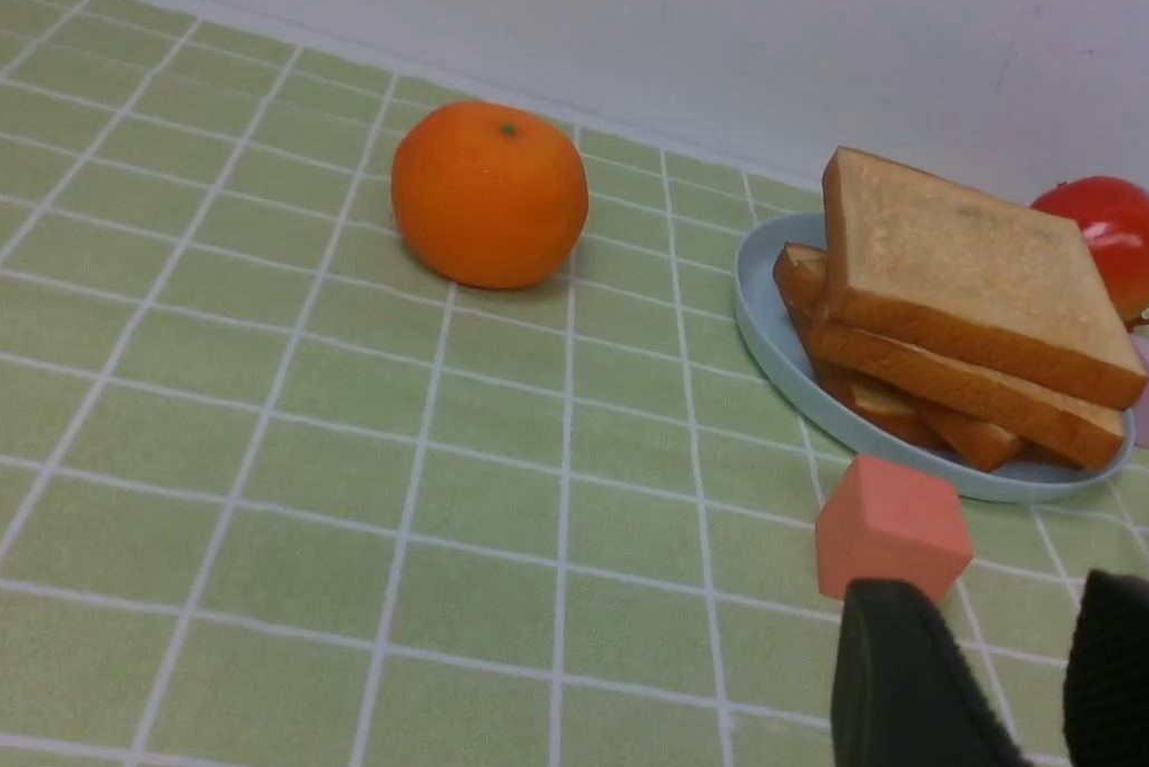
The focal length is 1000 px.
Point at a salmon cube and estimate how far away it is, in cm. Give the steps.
Pixel: (889, 529)
Endpoints: (814, 525), (967, 531)
Size in pixels = √((967 − 814)² + (531 − 525)²) = 153 px
Physical size ≈ 4.8 cm
Distance from the camera = focal length × physical size / size in pixels = 1000 × 4.8 / 153 = 31.4 cm
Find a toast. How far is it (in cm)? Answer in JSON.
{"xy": [962, 288], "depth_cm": 37.0}
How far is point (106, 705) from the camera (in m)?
0.219
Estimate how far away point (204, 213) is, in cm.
37.8
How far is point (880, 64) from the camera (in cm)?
53.5
